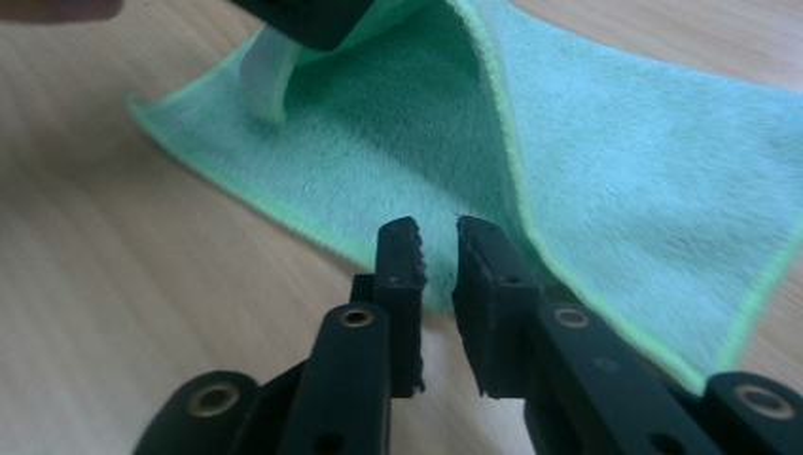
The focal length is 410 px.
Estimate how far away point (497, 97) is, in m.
0.103
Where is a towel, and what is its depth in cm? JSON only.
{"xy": [476, 114], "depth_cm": 16.5}
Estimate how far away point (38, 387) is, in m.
0.129
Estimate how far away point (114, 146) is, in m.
0.177
